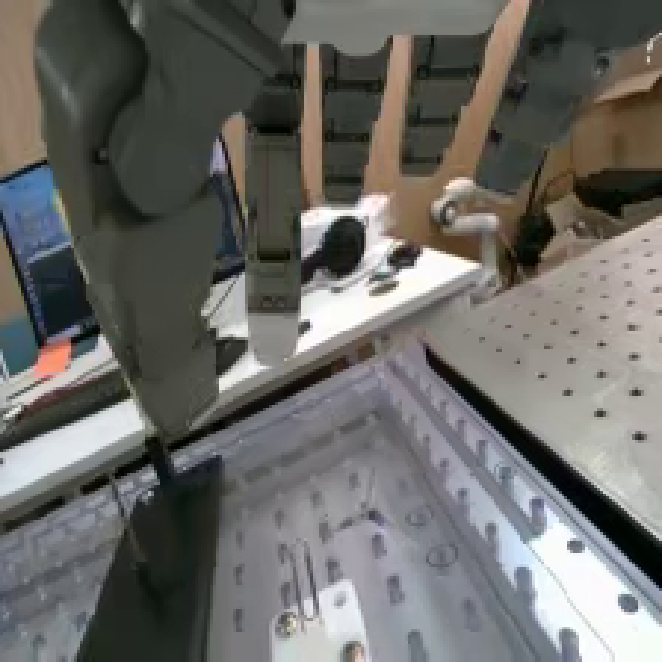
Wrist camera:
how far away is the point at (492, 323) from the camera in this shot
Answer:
The point at (492, 323) sits about 36.2 cm away.
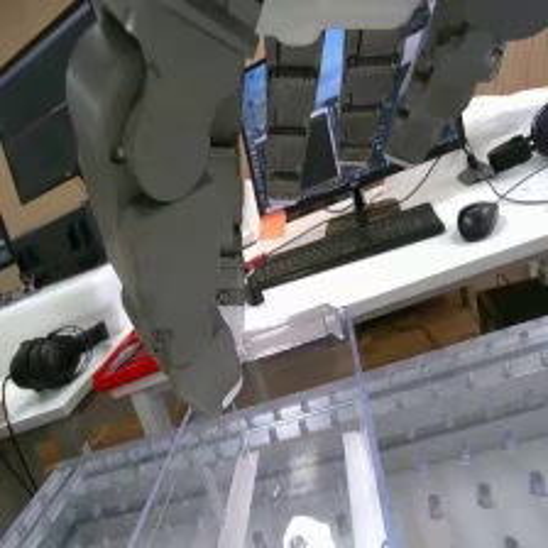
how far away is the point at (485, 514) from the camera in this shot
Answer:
The point at (485, 514) sits about 16.1 cm away.
